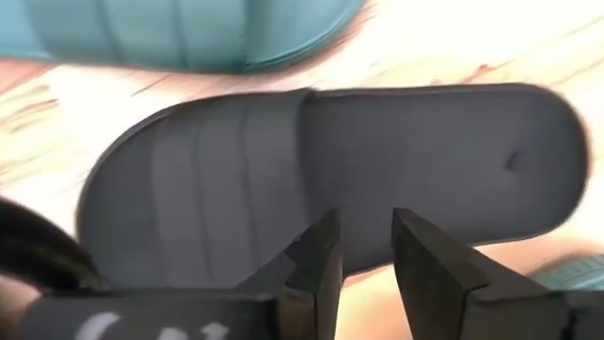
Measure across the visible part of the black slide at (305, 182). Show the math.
Real size ≈ 23.7 cm
Opposite edges: (78, 207), (587, 153)
Size in pixels = √((587 − 78)² + (207 − 153)²) = 512 px
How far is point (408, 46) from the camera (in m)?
0.178
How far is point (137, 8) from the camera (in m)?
0.122
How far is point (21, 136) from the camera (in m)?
0.184
